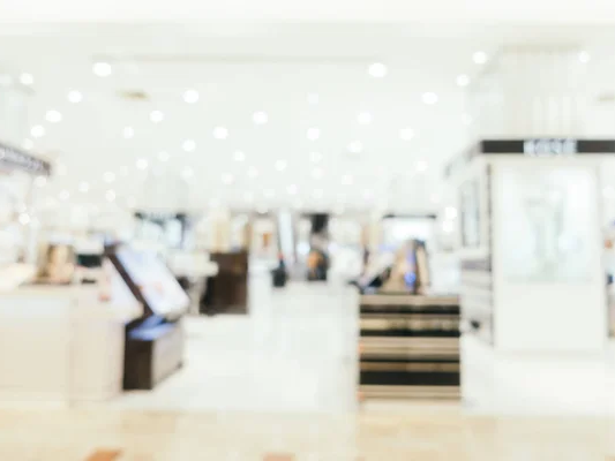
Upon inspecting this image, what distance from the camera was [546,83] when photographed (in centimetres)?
616

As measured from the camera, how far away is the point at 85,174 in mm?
15740

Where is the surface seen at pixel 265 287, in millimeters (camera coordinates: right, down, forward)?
(-822, 1132, 10269)

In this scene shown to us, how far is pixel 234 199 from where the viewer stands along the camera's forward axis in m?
21.4

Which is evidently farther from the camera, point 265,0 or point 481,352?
point 481,352

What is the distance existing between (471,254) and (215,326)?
12.1 ft

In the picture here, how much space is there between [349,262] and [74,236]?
6571 millimetres

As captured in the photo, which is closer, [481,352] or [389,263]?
[389,263]

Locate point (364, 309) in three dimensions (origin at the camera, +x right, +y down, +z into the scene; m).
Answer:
(0.37, 0.52, 3.42)

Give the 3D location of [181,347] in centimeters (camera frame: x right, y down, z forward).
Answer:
(-110, 103, 456)

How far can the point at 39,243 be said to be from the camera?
3700 millimetres

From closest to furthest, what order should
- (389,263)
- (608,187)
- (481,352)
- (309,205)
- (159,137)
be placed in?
(389,263) < (481,352) < (159,137) < (608,187) < (309,205)

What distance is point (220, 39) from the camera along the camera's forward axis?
19.2 ft

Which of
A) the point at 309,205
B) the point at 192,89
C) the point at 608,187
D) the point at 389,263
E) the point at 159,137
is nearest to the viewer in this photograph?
the point at 389,263

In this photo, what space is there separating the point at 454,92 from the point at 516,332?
3798 mm

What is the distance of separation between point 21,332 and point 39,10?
2.74 metres

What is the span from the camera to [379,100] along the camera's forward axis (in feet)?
27.7

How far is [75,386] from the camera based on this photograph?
3.42 m

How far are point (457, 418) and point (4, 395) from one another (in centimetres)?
290

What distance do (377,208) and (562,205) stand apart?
1762cm

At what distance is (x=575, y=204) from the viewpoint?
19.9ft

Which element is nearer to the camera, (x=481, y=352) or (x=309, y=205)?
(x=481, y=352)

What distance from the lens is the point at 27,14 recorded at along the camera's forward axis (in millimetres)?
4417
